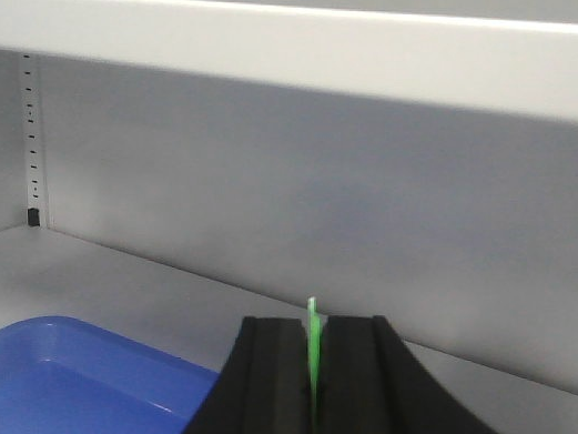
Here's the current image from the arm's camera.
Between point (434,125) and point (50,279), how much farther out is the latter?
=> Roughly 13.4 cm.
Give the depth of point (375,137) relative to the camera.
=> Roughly 49.3 cm.
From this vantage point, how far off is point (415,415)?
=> Roughly 7.6 cm.
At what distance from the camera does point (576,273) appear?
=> Roughly 43.7 cm.
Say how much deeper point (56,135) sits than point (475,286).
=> Roughly 21.5 cm.
